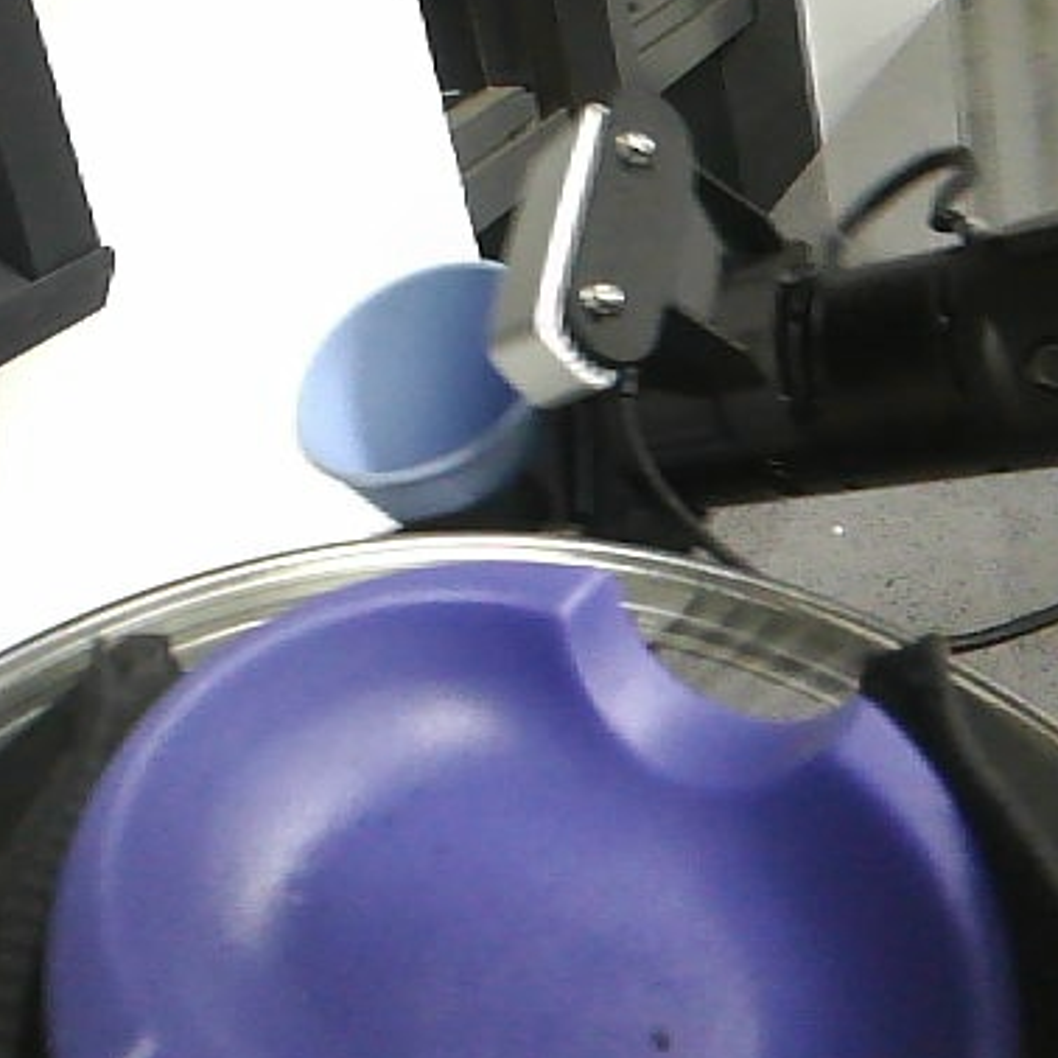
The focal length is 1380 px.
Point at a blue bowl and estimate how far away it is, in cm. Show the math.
Pixel: (429, 835)
Opposite edges: (85, 818), (958, 818)
Apparent size = 958 − 85 = 873 px
Real size ≈ 6.0 cm
Depth = focal length × real size / apparent size = 1380 × 6.0 / 873 = 9.5 cm
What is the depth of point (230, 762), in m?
0.103
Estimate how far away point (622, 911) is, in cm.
10.0
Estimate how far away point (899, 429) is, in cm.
33.3
